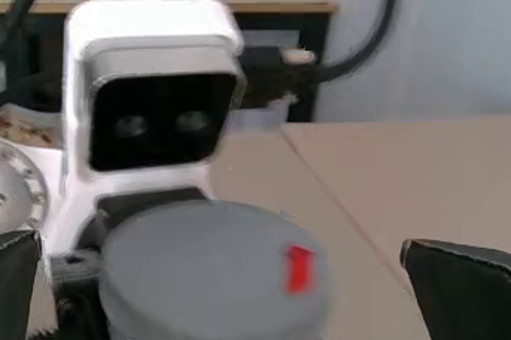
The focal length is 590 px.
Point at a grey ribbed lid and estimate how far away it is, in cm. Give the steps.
Location: (192, 275)
Endpoints: (100, 282), (328, 282)
Size in pixels = 328 − 100 = 228 px
Actual size ≈ 4.3 cm
Depth = focal length × actual size ÷ size in pixels = 590 × 4.3 ÷ 228 = 11.1 cm
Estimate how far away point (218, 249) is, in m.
0.119
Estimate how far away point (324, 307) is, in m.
0.105
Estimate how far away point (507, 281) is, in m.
0.076
